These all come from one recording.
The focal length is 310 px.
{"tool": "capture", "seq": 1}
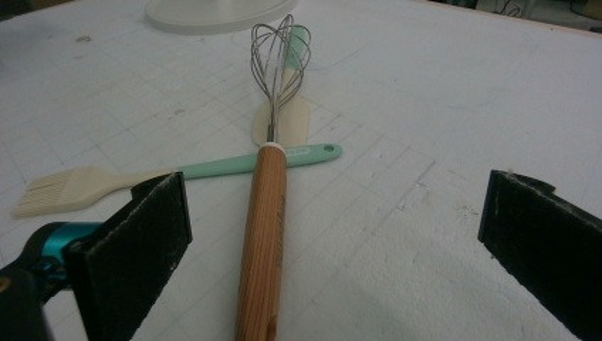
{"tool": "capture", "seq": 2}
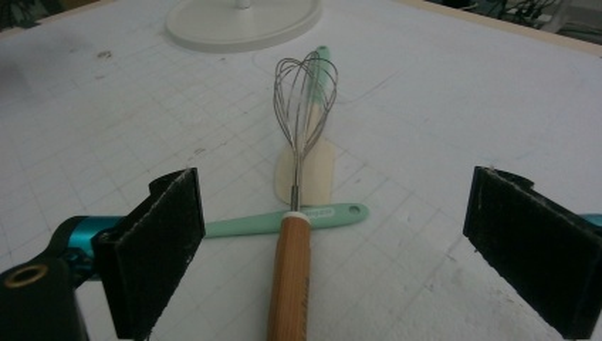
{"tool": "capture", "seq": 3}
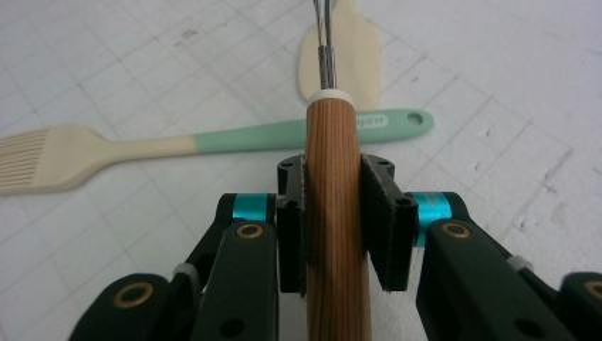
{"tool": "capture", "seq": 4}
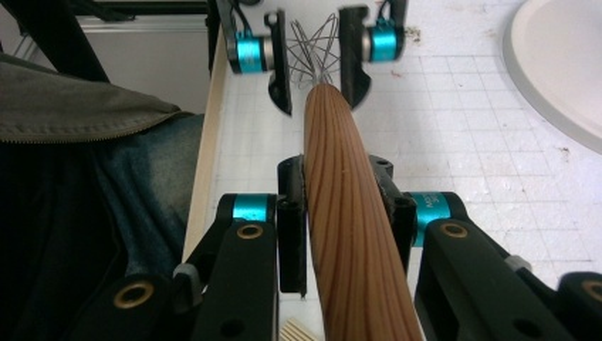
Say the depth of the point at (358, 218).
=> In camera coordinates, the point at (358, 218) has a depth of 0.073 meters.
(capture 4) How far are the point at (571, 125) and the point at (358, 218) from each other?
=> Measured in 3D, the distance from the point at (571, 125) to the point at (358, 218) is 0.242 meters.
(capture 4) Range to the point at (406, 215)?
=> From the lens, the point at (406, 215) is about 0.073 meters away.
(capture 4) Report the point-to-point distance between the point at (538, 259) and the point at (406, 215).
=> The direct distance between the point at (538, 259) and the point at (406, 215) works out to 0.172 meters.
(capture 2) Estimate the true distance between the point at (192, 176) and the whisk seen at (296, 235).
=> The direct distance between the point at (192, 176) and the whisk seen at (296, 235) works out to 0.084 meters.
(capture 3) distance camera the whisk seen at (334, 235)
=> The range from the camera to the whisk seen at (334, 235) is 0.079 meters.
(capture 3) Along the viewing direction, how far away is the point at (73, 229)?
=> Relative to the camera, the point at (73, 229) sits at a depth of 0.127 meters.
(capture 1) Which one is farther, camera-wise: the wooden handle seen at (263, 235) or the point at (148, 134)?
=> Of the wooden handle seen at (263, 235) and the point at (148, 134), the camera is farther from the point at (148, 134).
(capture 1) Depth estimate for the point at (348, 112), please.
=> The point at (348, 112) appears at a camera distance of 0.236 meters.
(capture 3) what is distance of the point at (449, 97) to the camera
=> The point at (449, 97) sits 0.147 meters from the camera.
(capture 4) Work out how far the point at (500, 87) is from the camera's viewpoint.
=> Measured from the camera, the point at (500, 87) is 0.252 meters away.
